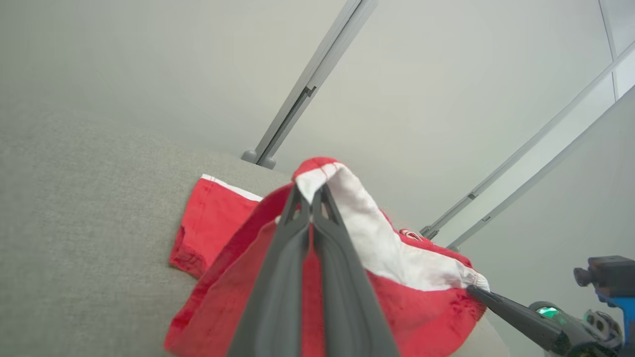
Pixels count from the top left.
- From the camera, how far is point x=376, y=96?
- 75.9 cm
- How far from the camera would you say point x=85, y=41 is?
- 48.2 cm
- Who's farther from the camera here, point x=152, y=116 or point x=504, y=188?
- point x=504, y=188
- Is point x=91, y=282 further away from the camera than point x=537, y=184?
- nope
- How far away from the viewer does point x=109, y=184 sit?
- 24.7 cm
